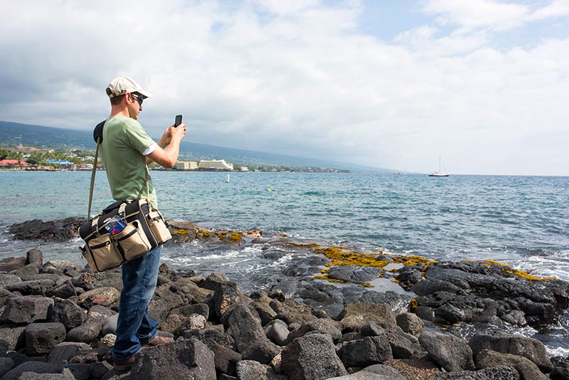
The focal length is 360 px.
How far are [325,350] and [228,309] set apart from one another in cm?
205

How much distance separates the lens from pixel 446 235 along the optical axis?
64.1 ft

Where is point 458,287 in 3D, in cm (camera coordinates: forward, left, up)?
(968, -465, -261)

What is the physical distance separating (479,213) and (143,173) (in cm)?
3042

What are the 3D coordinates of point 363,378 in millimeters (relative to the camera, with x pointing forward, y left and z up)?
(3541, -769, -1840)

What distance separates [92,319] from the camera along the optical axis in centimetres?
538

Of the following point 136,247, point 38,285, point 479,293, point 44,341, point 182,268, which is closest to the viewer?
point 136,247

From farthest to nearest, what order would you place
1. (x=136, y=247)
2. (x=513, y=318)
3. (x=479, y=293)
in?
(x=479, y=293)
(x=513, y=318)
(x=136, y=247)

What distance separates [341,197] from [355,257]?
98.5ft

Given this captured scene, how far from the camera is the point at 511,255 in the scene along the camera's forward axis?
1515 centimetres

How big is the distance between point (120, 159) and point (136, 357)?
1885 millimetres

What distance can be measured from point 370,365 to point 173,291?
4487 millimetres

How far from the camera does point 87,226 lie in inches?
133

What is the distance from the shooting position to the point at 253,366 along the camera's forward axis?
3895 millimetres

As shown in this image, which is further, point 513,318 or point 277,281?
point 277,281

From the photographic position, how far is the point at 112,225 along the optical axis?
128 inches

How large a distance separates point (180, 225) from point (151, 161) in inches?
638

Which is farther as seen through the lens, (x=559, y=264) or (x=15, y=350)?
(x=559, y=264)

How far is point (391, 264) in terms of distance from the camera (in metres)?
12.9

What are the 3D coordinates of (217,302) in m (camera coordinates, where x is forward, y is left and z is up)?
(5.99, 1.11, -1.87)

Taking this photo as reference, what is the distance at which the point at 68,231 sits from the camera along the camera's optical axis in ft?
61.6

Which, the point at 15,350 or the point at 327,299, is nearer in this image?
the point at 15,350

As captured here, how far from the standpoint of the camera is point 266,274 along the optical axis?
11648mm
